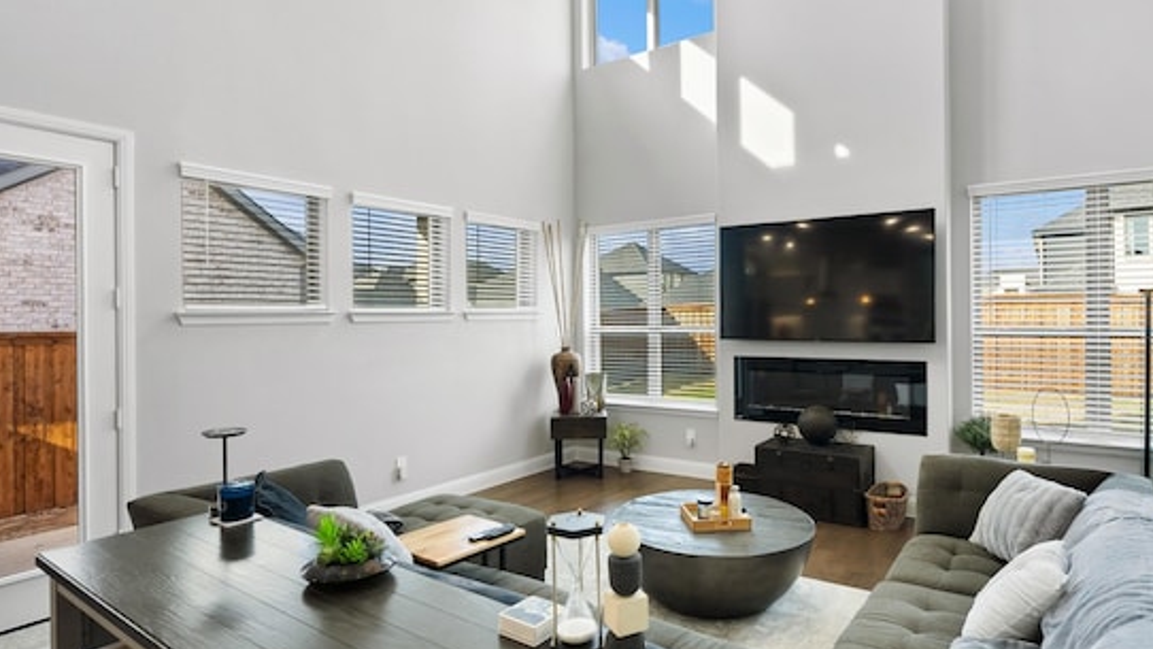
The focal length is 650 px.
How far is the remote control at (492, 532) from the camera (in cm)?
294.3
